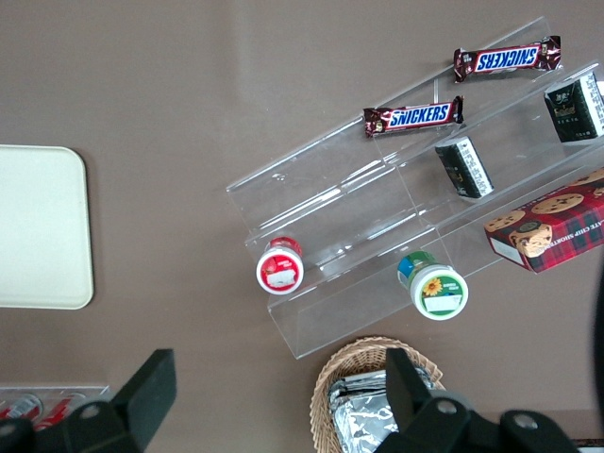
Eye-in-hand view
Operator: I want to know how far pixel (550, 197) is from the camera. Measure in centimetres. Format: JSON
Robot: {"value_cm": 41.8}
Operator: How far does pixel (348, 114) lie from the point of view of this shot in centimetres? Format: JSON
Robot: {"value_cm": 54.6}
Operator: Pixel (412, 386) is it farther from camera than pixel (316, 157)? Format: JSON
Robot: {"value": false}
Operator: Compute the depth of pixel (96, 162) in camera coordinates. Measure in centimetres. Format: JSON
Robot: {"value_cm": 55.8}
Operator: Calculate the distance from pixel (412, 386) to pixel (550, 197). Measure in centimetres. Format: JSON
Robot: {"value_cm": 39.5}
Operator: Estimate the camera's range to pixel (405, 298). Measure in centimetres. Format: JSON
Robot: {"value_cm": 49.3}
Operator: Check whether the distance from the camera to pixel (251, 104) is below 100 cm. Format: JSON
Robot: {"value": true}
